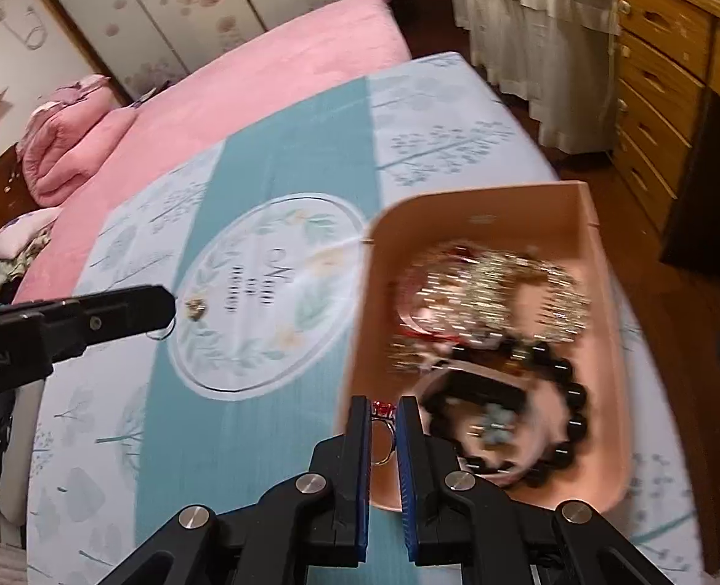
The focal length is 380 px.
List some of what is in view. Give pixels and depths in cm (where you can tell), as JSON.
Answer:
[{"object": "black bead bracelet", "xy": [566, 387]}, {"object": "red stone", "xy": [383, 422]}, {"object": "pink box", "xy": [603, 288], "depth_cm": 15.4}, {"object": "bed", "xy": [252, 79], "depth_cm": 111.3}]

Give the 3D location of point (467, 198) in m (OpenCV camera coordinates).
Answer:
(0.065, -0.058, 0.219)

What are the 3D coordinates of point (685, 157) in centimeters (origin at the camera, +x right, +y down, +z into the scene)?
(70.2, -31.5, 55.8)

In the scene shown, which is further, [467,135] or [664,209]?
[664,209]

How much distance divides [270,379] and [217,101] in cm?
121.7

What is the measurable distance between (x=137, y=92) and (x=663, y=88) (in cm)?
336.2

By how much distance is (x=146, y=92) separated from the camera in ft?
7.982

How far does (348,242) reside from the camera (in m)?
0.296

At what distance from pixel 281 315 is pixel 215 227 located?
17.4 cm

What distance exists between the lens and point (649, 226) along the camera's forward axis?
2.878ft

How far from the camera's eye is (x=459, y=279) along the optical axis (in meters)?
0.228

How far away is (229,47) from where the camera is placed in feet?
7.446

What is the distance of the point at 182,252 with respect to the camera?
0.390m

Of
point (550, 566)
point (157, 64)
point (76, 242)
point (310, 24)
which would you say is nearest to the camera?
point (550, 566)

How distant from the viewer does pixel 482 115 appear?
0.334m

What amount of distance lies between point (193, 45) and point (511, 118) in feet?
9.506

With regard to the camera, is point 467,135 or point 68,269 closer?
point 467,135

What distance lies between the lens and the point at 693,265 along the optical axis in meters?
0.763
